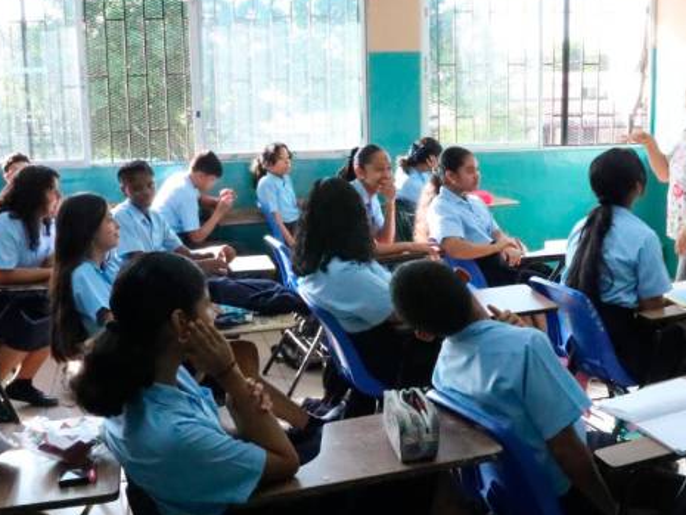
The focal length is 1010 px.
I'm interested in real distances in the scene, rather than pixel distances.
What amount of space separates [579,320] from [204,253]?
212cm

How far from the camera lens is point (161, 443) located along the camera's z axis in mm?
1899

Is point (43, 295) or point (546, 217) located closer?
point (43, 295)

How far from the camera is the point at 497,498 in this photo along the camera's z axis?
238 cm

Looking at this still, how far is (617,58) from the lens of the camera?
7830mm

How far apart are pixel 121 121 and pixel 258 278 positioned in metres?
2.30

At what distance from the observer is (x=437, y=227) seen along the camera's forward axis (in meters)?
4.86

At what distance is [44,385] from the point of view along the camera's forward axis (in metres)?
5.28

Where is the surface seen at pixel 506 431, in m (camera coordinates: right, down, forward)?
(0.35, 0.37, 2.16)

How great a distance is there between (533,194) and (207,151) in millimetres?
2498

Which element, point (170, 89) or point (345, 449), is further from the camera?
point (170, 89)

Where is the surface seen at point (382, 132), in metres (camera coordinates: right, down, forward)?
(0.29, -0.92, 7.47)

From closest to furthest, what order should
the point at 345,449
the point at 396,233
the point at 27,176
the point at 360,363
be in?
the point at 345,449
the point at 360,363
the point at 27,176
the point at 396,233

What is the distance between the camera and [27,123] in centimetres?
716

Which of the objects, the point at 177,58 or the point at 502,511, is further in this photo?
the point at 177,58

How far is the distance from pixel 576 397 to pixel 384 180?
143 inches

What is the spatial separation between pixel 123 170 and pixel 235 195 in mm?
2065

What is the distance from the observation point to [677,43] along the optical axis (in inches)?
293

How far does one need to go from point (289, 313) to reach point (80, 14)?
154 inches

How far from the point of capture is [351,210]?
3.58 meters

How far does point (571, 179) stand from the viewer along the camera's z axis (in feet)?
25.5

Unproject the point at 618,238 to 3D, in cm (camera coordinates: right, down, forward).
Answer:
(96, -6, 356)

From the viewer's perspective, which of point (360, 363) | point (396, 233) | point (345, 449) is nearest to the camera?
point (345, 449)
